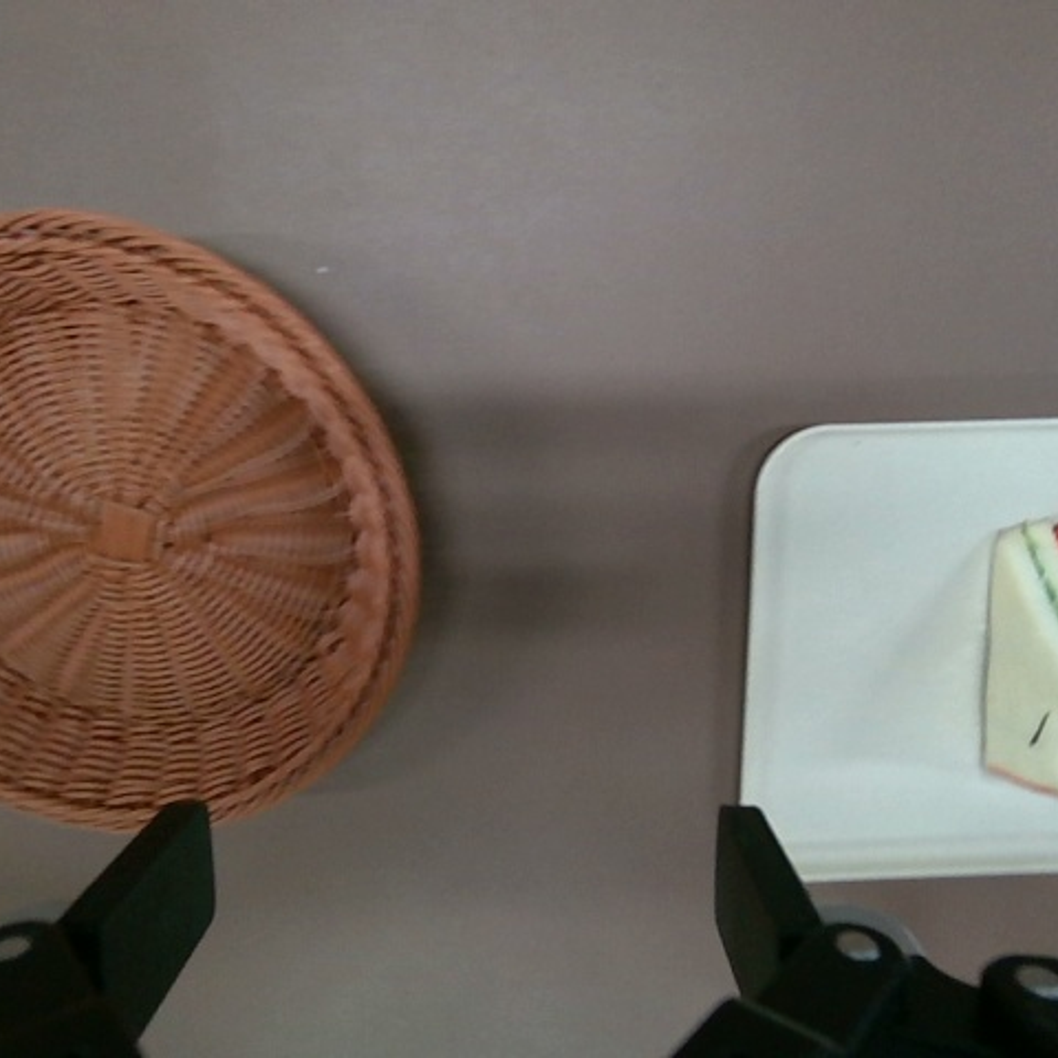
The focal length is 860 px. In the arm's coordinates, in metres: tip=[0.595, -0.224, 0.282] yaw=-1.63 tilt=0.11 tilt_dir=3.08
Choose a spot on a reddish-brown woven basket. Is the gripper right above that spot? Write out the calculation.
Reddish-brown woven basket: at (120, 527)
Spot straight below the gripper: (507, 496)
Gap right in the image ≈ -0.191 m
Gap up in the image ≈ -0.011 m
Image right, in the arm's axes = (cos(yaw), sin(yaw)) = (cos(-1.63), sin(-1.63)) = (-0.059, -0.998)
Image up, in the arm's axes = (-sin(yaw), cos(yaw)) = (0.998, -0.059)
Move = gap right × image right + gap up × image up = -0.191 × (-0.059, -0.998) + (-0.011) × (0.998, -0.059) = (0.000, 0.191) m
Target = tip + move = (0.595, -0.224) + (0.000, 0.191) = (0.595, -0.033) m
Length of the move = √(0.000² + 0.191²) = 0.191 m
Lined up (within 0.02 m)? 0.191 ≥ 0.02, so no
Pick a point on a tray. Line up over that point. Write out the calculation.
Tray: at (878, 519)
Spot straight below the gripper: (507, 496)
Gap right in the image ≈ 0.189 m
Gap up in the image ≈ -0.013 m
Image right, in the arm's axes = (cos(yaw), sin(yaw)) = (cos(-1.63), sin(-1.63)) = (-0.059, -0.998)
Image up, in the arm's axes = (-sin(yaw), cos(yaw)) = (0.998, -0.059)
Move = gap right × image right + gap up × image up = 0.189 × (-0.059, -0.998) + (-0.013) × (0.998, -0.059) = (-0.024, -0.188) m
Target = tip + move = (0.595, -0.224) + (-0.024, -0.188) = (0.571, -0.412) m
Length of the move = √((-0.024)² + (-0.188)²) = 0.190 m
Lined up before the move (within 0.02 m)? 0.190 ≥ 0.02, so no
